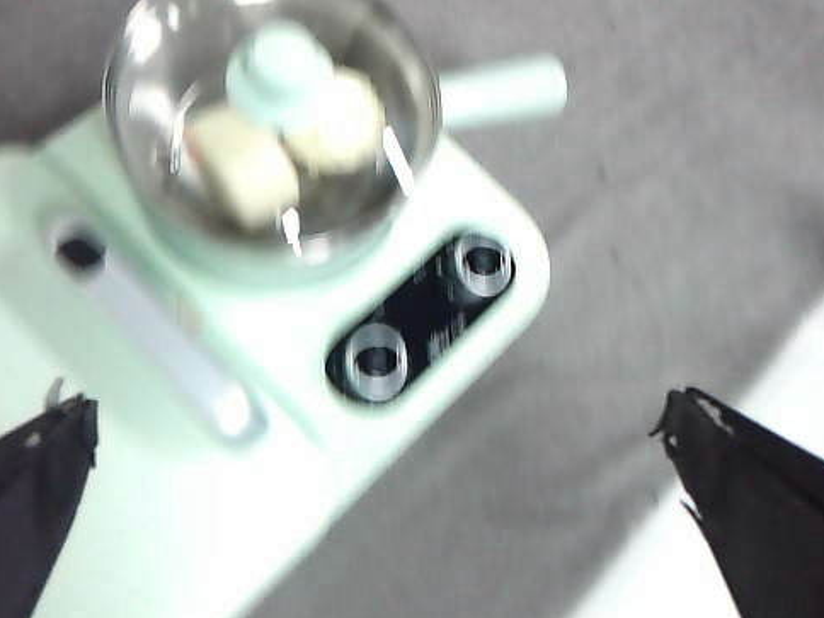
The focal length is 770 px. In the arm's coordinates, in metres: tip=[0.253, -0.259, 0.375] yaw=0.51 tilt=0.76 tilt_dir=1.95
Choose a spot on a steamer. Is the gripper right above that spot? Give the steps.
Steamer: pixel (276, 104)
Spot straight below the gripper: (318, 507)
Error right in the picture ≈ -0.028 m
Error up in the picture ≈ 0.159 m
Picture right, in the arm's axes = (cos(yaw), sin(yaw)) = (cos(0.51), sin(0.51)) = (0.873, 0.488)
Picture up, in the arm's axes = (-sin(yaw), cos(yaw)) = (-0.488, 0.873)
Move = error right * picture right + error up * picture up = -0.028 * (0.873, 0.488) + 0.159 * (-0.488, 0.873) = (-0.102, 0.125) m
Goal = tip + move = (0.253, -0.259) + (-0.102, 0.125) = (0.151, -0.134) m
Distance to move = sqrt((-0.102)^2 + 0.125^2) = 0.161 m
Lined up (within 0.02 m)? 0.161 >= 0.02, so no
